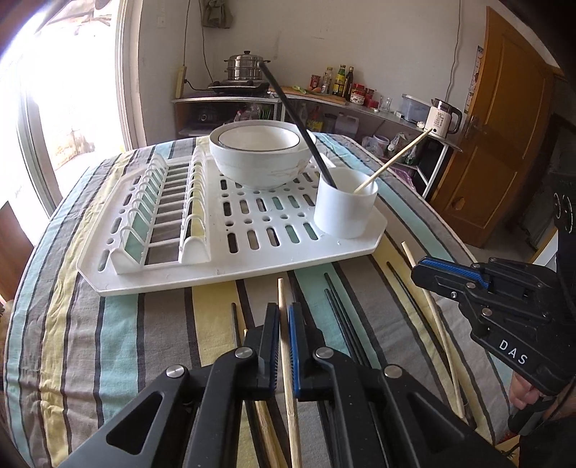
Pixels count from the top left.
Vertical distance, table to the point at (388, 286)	0 millimeters
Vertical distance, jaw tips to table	60 millimeters
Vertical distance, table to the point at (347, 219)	38 millimeters
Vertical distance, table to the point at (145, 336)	0 millimeters
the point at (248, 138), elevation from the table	60 millimeters
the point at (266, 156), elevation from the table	73 millimeters
